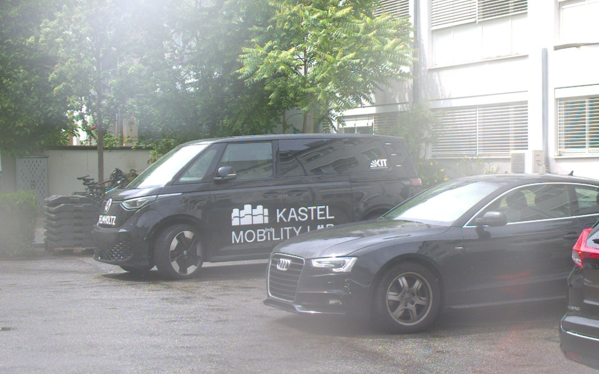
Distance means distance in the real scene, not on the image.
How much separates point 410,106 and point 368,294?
21126mm

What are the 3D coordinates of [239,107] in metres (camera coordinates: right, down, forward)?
(-1.49, -1.96, 30.05)

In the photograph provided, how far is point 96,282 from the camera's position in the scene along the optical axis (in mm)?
15551

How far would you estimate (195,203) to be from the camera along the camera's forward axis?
15841 millimetres

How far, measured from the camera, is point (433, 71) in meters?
30.1

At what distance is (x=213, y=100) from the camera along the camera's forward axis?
28750mm

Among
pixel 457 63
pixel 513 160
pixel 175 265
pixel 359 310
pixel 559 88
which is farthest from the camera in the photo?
pixel 457 63

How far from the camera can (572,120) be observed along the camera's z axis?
82.6 ft

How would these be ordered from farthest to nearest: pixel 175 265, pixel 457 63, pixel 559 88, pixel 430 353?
pixel 457 63 → pixel 559 88 → pixel 175 265 → pixel 430 353

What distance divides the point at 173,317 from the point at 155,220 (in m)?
3.77

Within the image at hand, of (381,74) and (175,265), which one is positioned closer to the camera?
(175,265)

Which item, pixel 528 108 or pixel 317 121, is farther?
pixel 317 121

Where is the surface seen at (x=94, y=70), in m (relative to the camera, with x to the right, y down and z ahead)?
(-4.56, -2.58, 27.05)

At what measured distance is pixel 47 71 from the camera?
32.5m

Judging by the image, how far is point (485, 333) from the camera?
35.2ft

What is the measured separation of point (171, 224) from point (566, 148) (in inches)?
469

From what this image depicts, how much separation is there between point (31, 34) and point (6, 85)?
1.65 meters

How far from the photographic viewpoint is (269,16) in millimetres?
27817

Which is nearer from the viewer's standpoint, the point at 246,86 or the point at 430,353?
the point at 430,353

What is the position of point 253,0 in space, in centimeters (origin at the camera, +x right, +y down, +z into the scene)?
(-104, -424, 2785)

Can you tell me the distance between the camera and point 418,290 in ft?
35.2

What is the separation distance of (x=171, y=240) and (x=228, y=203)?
0.92 metres

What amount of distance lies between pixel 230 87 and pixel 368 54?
3797mm
